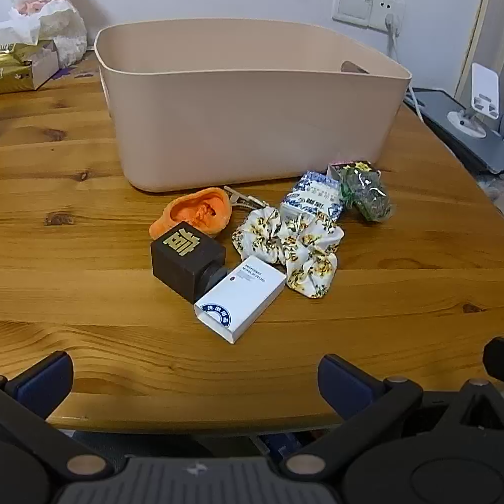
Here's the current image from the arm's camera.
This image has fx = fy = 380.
Is the dark cube @ [187, 261] less wide than 34 mm? No.
Horizontal direction for moving the beige bin @ [246, 110] to the green packet? (left/right) Right.
For a robot that picked up the green packet, which way would it carry it to reach the dark cube @ [187, 261], left or right in the frame? Left.
In camera-relative terms, what left/right, up/down and forward/back movement carries the blue-patterned box @ [313, 194] to the position of the beige bin @ [246, 110]? (Unit: millimeters) Left 59 mm, up 58 mm and back 32 mm.
Against the beige bin @ [246, 110], is the dark cube @ [187, 261] down or up in the picture? Down.
Which side of the image would the dark cube @ [187, 261] move toward on its way to the floral scrunchie, the left or the right? Right.
Which vertical direction in the image is the beige bin @ [246, 110] from the floral scrunchie? Answer up or down. Up.
